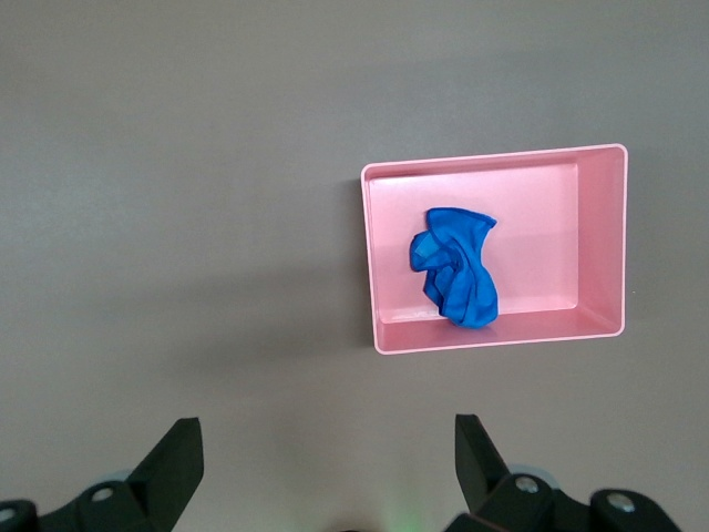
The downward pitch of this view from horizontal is 81 degrees.
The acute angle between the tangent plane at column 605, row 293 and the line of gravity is 8 degrees.
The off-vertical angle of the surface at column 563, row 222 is 89 degrees.
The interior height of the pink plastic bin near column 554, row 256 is 8 centimeters.
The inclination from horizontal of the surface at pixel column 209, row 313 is 0 degrees.
